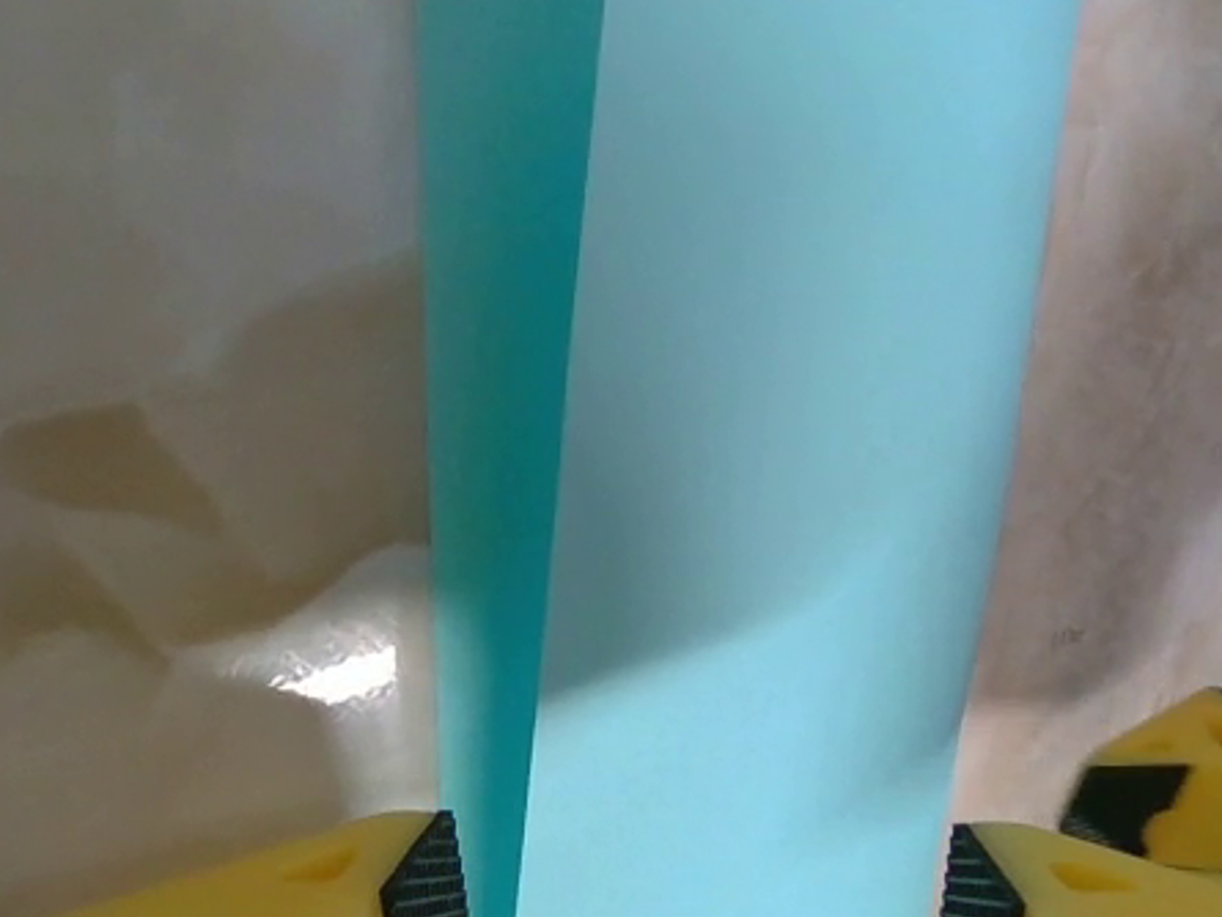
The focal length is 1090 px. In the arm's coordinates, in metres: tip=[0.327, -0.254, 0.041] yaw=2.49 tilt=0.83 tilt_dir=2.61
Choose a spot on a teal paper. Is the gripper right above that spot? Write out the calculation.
Teal paper: at (704, 693)
Spot straight below the gripper: (533, 758)
Offset right in the image ≈ 0.024 m
Offset up in the image ≈ -0.004 m
Image right, in the arm's axes = (cos(yaw), sin(yaw)) = (cos(2.49), sin(2.49)) = (-0.795, 0.606)
Image up, in the arm's axes = (-sin(yaw), cos(yaw)) = (-0.606, -0.795)
Move = offset right × image right + offset up × image up = 0.024 × (-0.795, 0.606) + (-0.004) × (-0.606, -0.795) = (-0.017, 0.018) m
Goal = tip + move = (0.327, -0.254) + (-0.017, 0.018) = (0.310, -0.236) m
Distance to move = √((-0.017)² + 0.018²) = 0.025 m
Lined up (within 0.02 m)? 0.025 ≥ 0.02, so no
